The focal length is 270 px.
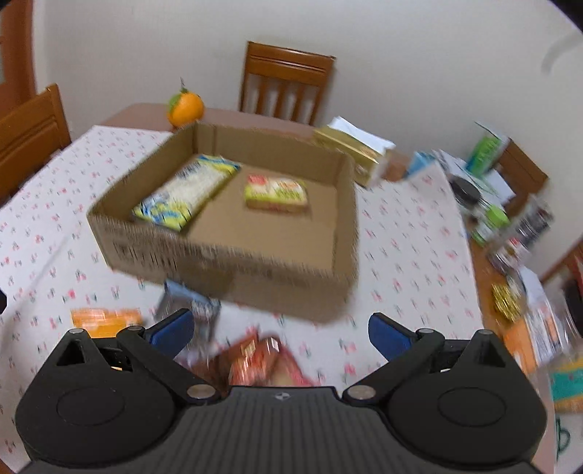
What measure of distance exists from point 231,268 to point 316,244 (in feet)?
0.44

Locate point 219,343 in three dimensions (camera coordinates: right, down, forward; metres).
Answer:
(-0.058, 0.086, 0.236)

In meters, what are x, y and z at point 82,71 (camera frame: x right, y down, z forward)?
(-1.202, -1.075, 1.024)

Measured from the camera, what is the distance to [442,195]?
16.35 inches

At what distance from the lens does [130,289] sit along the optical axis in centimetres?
25.1

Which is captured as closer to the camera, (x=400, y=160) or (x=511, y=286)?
(x=511, y=286)

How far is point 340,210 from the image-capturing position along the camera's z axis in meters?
0.35

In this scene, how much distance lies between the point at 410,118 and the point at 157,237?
1315mm

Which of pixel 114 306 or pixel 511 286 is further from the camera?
pixel 511 286

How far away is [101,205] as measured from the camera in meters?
0.22

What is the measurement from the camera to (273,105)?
3.688ft

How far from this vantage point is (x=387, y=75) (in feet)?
3.21

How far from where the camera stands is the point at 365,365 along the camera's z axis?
0.24 metres

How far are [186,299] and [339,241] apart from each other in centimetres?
18.0

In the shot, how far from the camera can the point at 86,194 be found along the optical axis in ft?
1.08

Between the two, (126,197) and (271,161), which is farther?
(271,161)

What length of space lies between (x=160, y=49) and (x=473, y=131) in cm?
164.4

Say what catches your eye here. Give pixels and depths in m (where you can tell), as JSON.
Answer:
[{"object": "open cardboard box", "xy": [226, 263], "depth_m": 0.215}, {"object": "dark pack", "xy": [190, 302]}, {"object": "long noodle pack", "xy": [186, 191], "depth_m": 0.317}, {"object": "gold tissue box", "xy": [349, 149]}, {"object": "yellow-green cracker pack", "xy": [275, 193], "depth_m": 0.343}, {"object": "orange pack", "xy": [104, 321], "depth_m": 0.197}]
